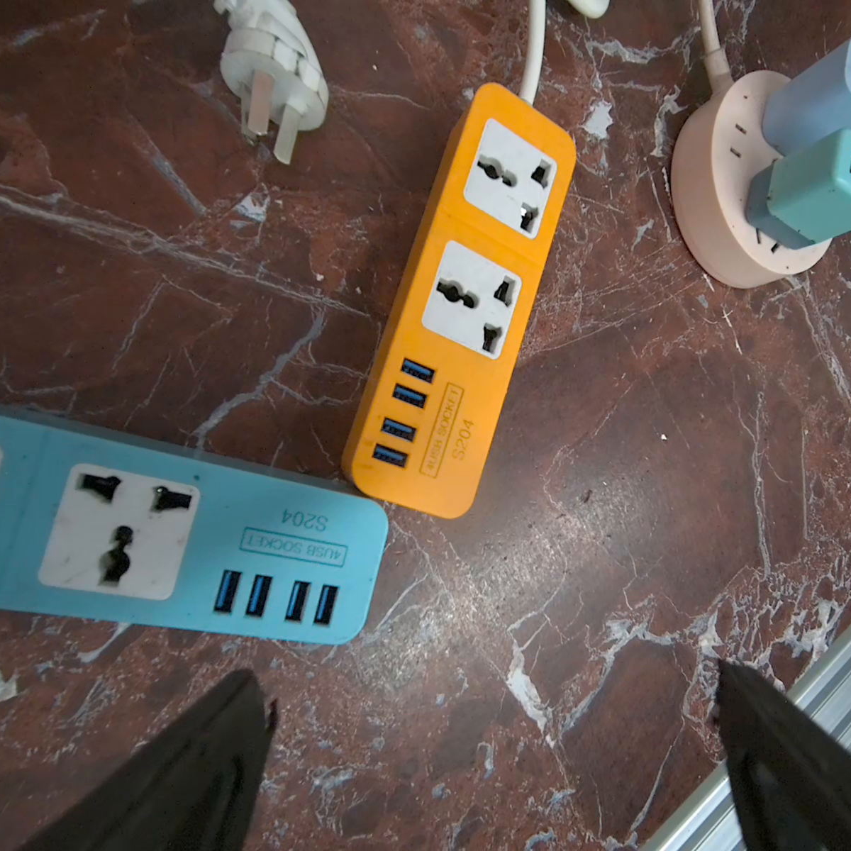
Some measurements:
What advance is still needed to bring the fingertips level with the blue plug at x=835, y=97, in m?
0.196 m
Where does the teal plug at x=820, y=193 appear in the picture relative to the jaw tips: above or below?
above
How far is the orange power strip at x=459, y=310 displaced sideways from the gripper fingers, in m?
0.012 m to the left
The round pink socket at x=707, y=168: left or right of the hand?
right
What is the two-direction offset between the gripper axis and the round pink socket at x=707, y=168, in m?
0.110 m to the right, then 0.088 m up
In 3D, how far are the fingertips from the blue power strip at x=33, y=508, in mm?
138 mm
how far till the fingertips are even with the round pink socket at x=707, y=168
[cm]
20.5 cm
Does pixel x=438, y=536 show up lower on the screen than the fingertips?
no
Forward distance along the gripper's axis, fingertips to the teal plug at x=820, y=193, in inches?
6.7 in
